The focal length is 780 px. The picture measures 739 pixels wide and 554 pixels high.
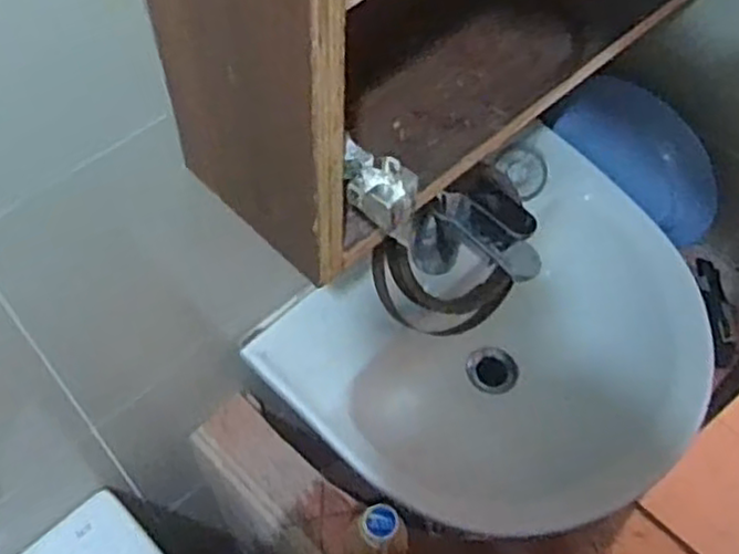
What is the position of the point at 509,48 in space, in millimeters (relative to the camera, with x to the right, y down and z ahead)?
(109, -179, 606)

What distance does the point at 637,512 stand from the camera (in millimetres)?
1523

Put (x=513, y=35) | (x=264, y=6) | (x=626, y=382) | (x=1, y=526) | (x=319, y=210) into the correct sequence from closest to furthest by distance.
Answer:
(x=264, y=6), (x=319, y=210), (x=513, y=35), (x=1, y=526), (x=626, y=382)

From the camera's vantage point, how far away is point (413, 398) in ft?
2.98

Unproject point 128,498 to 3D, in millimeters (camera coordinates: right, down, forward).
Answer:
(-244, 225, 792)

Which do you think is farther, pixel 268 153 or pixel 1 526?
pixel 1 526

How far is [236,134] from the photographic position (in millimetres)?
462

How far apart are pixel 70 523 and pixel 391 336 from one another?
0.37 metres

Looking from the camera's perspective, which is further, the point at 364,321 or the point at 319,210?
the point at 364,321

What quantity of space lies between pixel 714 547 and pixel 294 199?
1.36m

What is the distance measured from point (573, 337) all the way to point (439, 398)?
17.7 centimetres

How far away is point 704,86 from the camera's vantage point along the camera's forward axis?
922 millimetres

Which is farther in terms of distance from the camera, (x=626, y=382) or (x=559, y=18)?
(x=626, y=382)

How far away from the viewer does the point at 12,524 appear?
30.25 inches

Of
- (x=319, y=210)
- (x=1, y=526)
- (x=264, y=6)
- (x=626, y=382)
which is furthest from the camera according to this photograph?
(x=626, y=382)

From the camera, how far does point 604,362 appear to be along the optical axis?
917 millimetres

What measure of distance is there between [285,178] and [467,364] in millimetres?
556

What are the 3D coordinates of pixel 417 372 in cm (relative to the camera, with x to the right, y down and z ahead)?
(5.8, 11.4, 93.3)

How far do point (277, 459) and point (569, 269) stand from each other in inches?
16.03

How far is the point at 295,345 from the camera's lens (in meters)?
0.81

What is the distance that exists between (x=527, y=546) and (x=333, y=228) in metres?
0.49

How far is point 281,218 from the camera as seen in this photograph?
48.7cm

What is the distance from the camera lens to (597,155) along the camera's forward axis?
0.93 metres
